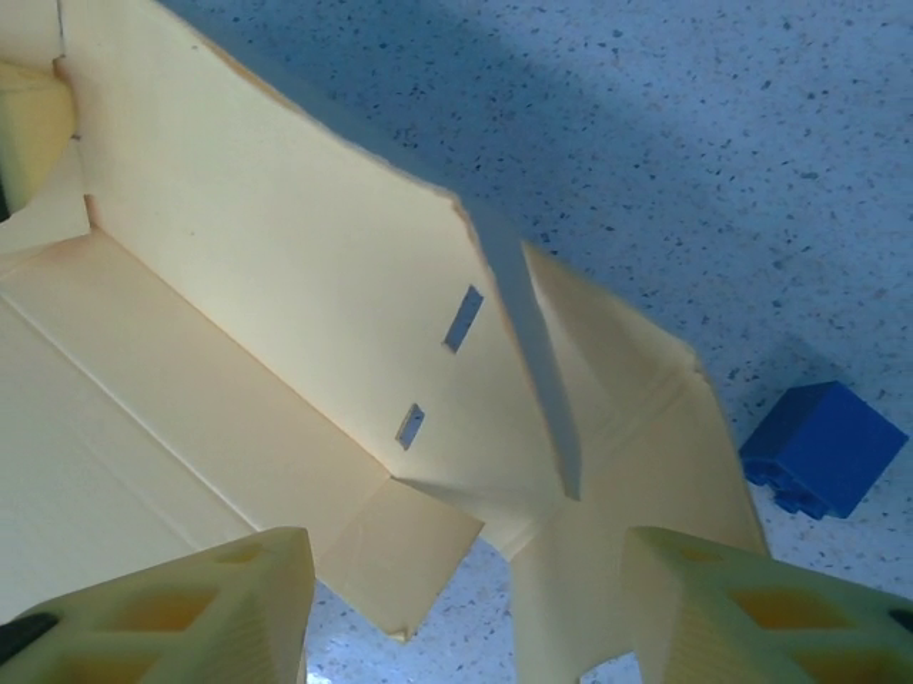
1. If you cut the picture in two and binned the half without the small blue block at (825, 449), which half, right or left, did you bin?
Left
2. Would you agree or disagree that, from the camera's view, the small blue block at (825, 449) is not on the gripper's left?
Agree
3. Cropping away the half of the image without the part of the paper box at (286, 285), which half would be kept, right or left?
Left
